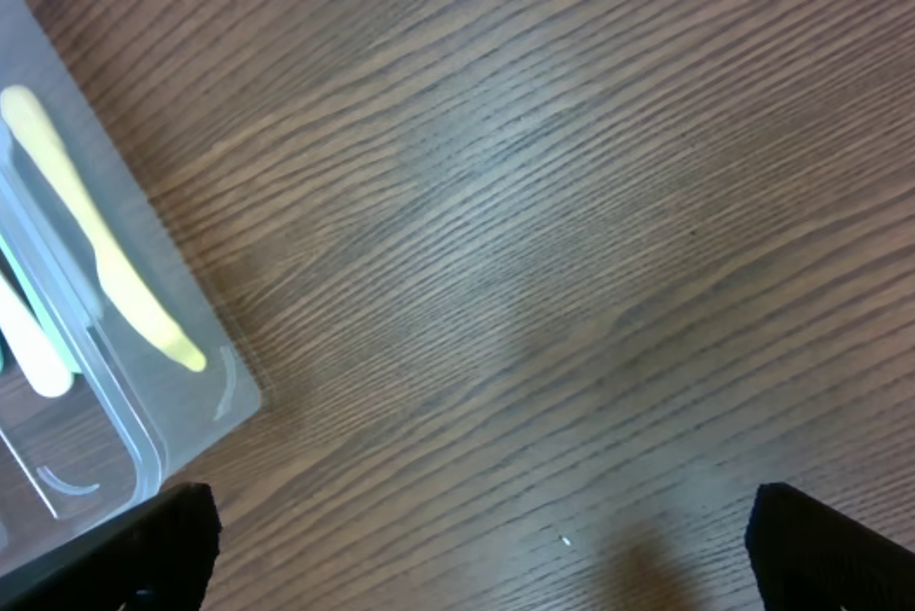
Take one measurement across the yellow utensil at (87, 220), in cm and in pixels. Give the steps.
Real size ≈ 17.0 cm
Opposite edges: (4, 92), (181, 365)
Size in pixels = sqrt((181 - 4)^2 + (365 - 92)^2) = 325 px
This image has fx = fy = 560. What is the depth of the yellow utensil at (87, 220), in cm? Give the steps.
Distance = focal length * real size / size in pixels = 560 * 17.0 / 325 = 29.3 cm
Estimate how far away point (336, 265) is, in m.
0.280
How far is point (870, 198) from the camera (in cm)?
23.5
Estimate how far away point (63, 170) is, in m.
0.287
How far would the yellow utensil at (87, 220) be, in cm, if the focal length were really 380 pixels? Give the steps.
Distance = focal length * real size / size in pixels = 380 * 17.0 / 325 = 19.9 cm
